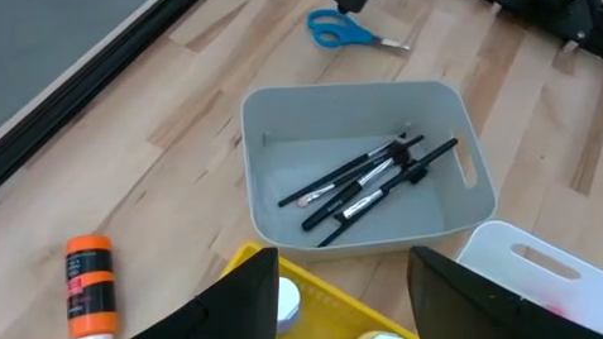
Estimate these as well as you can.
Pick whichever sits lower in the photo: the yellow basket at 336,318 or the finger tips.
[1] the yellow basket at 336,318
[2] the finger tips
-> 1
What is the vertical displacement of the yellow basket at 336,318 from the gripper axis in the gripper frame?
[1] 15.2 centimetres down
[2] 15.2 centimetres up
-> 1
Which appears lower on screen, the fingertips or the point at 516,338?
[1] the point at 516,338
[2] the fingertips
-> 1
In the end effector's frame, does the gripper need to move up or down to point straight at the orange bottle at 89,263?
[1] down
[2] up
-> 1
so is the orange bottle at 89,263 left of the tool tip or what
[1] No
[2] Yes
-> 2
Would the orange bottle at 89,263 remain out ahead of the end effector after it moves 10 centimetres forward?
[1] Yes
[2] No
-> 1
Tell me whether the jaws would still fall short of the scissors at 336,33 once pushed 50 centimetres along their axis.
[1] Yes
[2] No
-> 2
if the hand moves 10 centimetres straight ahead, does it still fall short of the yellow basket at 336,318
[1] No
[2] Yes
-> 2
